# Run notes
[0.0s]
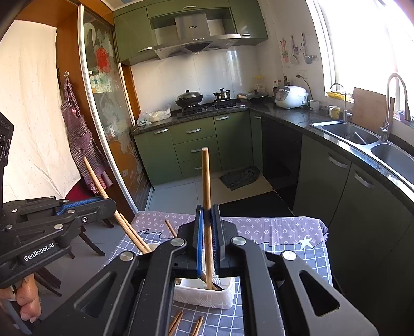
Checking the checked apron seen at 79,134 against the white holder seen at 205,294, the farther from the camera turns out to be the checked apron.
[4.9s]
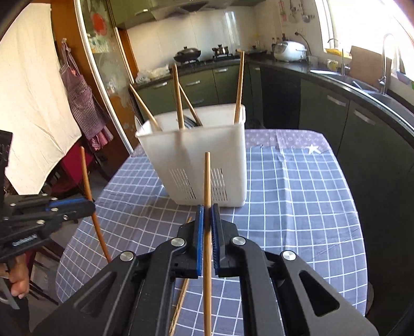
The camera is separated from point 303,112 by 88 centimetres.
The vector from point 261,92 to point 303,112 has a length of 66 centimetres.
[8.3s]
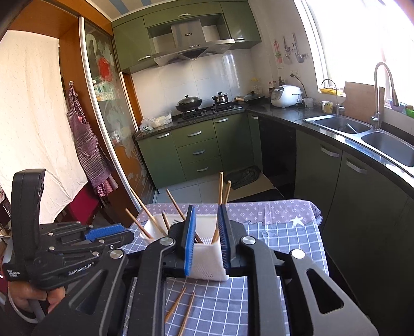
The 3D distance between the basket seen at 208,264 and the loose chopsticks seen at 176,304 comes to 14 centimetres.
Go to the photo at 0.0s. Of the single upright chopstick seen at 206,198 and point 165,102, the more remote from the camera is point 165,102.
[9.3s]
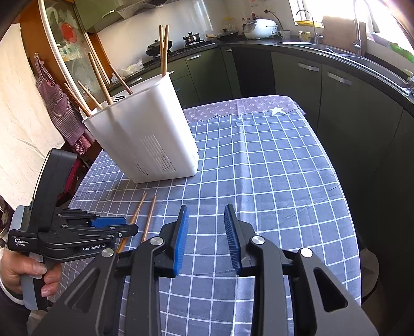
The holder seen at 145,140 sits 20 centimetres from the camera.
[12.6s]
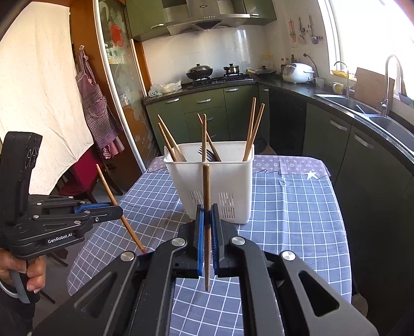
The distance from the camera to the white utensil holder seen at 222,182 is 25 centimetres.
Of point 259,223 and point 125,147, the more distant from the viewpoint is point 125,147.
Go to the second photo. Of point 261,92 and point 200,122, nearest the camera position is point 200,122.
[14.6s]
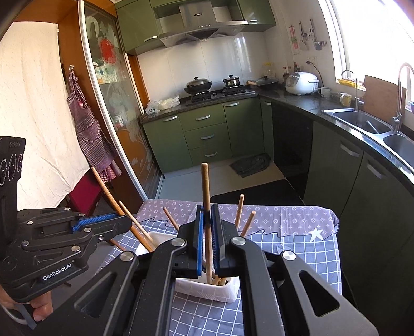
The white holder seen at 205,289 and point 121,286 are 15 centimetres apart.
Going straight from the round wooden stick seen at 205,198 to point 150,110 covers 185 centimetres.
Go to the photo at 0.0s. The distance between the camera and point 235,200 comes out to 156 centimetres.
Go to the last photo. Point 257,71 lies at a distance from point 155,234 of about 224 centimetres.
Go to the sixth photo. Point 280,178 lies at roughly 152 centimetres from the camera.
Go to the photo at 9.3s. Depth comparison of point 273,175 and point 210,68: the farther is point 210,68.
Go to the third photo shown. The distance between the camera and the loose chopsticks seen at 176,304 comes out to 24 centimetres.
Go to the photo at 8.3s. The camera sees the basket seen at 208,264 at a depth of 24 centimetres.
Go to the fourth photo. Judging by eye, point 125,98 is 16 centimetres from the camera.
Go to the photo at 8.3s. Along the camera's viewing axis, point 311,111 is 108 centimetres out.
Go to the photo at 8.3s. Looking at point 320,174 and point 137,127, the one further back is point 137,127.
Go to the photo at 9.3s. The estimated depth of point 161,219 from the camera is 22 centimetres.
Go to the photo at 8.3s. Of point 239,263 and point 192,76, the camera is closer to point 239,263.
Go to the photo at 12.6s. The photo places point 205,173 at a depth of 11 centimetres.
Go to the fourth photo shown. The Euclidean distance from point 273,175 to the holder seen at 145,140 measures 18 centimetres.
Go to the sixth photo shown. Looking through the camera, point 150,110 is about 170 centimetres away.
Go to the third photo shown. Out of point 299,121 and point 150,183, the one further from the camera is point 150,183.
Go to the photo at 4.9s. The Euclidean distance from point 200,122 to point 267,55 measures 190 centimetres.
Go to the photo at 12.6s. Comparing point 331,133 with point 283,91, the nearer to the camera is point 331,133.
